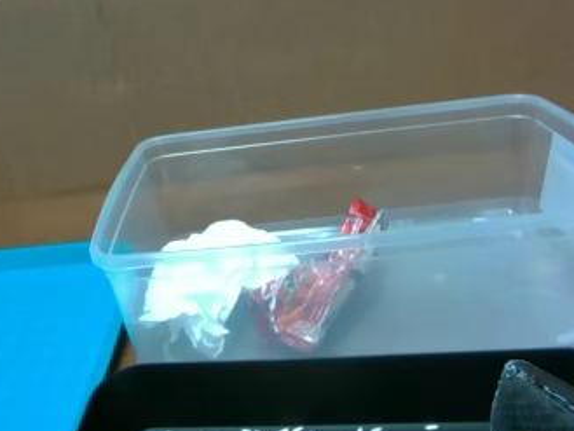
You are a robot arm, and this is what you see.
Taking depth into account, the surface at (464,285) and the surface at (123,384) are 190 mm apart.
Between the surface at (370,129) and the surface at (389,379), the one closer to the camera is the surface at (389,379).
From the lens, the surface at (381,287) is about 308 mm away.
